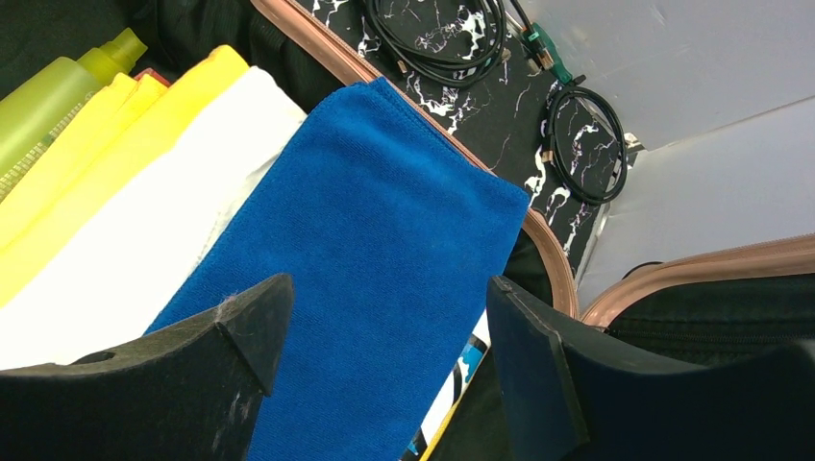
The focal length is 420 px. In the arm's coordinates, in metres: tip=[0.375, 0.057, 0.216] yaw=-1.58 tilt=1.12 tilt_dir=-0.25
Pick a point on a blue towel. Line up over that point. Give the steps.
Blue towel: pixel (375, 216)
Spot straight below the gripper: (321, 295)
Error right in the image ≈ 0.028 m
Error up in the image ≈ 0.045 m
Image right, in the arm's axes = (cos(yaw), sin(yaw)) = (cos(-1.58), sin(-1.58)) = (-0.009, -1.000)
Image up, in the arm's axes = (-sin(yaw), cos(yaw)) = (1.000, -0.009)
Move = error right × image right + error up × image up = 0.028 × (-0.009, -1.000) + 0.045 × (1.000, -0.009) = (0.045, -0.028) m
New position = tip + move = (0.375, 0.057) + (0.045, -0.028) = (0.420, 0.029) m
Distance to move = √(0.045² + (-0.028)²) = 0.053 m
Lined up to begin with (within 0.02 m)? 0.053 ≥ 0.02, so no
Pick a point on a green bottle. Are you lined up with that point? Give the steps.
Green bottle: pixel (40, 108)
Spot straight below the gripper: (321, 295)
Error right in the image ≈ -0.144 m
Error up in the image ≈ 0.100 m
Image right, in the arm's axes = (cos(yaw), sin(yaw)) = (cos(-1.58), sin(-1.58)) = (-0.009, -1.000)
Image up, in the arm's axes = (-sin(yaw), cos(yaw)) = (1.000, -0.009)
Move = error right × image right + error up × image up = -0.144 × (-0.009, -1.000) + 0.100 × (1.000, -0.009) = (0.101, 0.143) m
New position = tip + move = (0.375, 0.057) + (0.101, 0.143) = (0.476, 0.200) m
Distance to move = √(0.101² + 0.143²) = 0.175 m
Lined up (within 0.02 m)? 0.175 ≥ 0.02, so no
